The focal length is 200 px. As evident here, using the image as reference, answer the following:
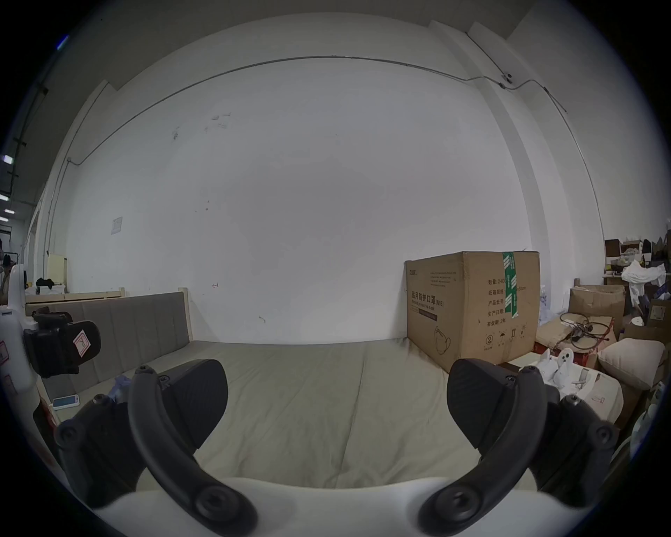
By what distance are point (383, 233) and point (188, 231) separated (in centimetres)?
139.5

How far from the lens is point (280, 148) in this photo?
123.7 cm

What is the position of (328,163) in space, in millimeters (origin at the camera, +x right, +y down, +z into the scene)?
(-49, -722, 1244)

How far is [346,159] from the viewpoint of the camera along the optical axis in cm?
124.9

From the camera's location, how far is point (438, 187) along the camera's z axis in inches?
49.46

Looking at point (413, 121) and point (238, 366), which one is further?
point (413, 121)

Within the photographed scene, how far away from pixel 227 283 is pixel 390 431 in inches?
48.04

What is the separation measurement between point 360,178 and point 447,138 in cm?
92.1

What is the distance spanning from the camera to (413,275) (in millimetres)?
1113

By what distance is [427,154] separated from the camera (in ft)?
4.144

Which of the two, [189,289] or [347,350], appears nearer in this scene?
[347,350]

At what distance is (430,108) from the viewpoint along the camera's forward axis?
1278 mm

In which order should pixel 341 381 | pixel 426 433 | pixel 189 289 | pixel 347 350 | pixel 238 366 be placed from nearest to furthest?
1. pixel 426 433
2. pixel 341 381
3. pixel 238 366
4. pixel 347 350
5. pixel 189 289

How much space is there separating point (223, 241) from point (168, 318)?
0.631 meters

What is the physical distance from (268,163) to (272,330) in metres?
1.148

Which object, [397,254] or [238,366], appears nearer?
[238,366]

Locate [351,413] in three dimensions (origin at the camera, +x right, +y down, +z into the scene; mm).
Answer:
(50, 441, 501)

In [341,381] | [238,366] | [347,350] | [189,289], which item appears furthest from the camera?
[189,289]

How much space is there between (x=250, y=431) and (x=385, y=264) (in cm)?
111.6

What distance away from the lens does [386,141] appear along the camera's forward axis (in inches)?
49.57

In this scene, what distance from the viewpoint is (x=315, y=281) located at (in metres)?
1.215

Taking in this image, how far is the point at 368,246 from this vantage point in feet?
4.051

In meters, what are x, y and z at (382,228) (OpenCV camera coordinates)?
(0.307, -0.263, 1.241)
